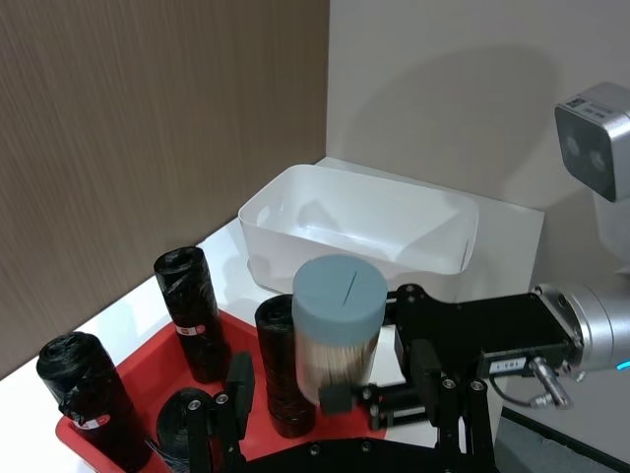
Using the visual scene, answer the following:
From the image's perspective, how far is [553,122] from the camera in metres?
0.671

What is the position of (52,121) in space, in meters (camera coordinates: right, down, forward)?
(-0.278, -0.115, 0.403)

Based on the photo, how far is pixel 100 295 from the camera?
1.708ft

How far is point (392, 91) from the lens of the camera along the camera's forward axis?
31.10 inches

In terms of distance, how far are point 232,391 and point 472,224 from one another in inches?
18.61

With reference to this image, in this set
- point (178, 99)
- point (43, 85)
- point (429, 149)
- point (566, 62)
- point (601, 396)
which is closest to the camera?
point (43, 85)

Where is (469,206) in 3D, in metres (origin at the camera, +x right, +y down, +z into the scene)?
(0.221, -0.036, 0.561)

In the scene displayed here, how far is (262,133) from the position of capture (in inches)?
28.17

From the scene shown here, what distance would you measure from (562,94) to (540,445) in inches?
34.52

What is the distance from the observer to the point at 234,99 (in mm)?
624

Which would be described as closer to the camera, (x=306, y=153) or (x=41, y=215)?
(x=41, y=215)

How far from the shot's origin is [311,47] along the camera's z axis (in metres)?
0.765

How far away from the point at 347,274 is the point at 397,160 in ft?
2.277

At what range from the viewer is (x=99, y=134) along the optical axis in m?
0.452

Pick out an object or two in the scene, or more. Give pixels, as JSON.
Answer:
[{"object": "white box", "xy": [296, 229]}]

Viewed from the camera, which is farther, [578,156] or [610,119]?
[578,156]

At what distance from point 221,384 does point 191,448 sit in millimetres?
310

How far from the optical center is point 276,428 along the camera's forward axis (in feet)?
1.251
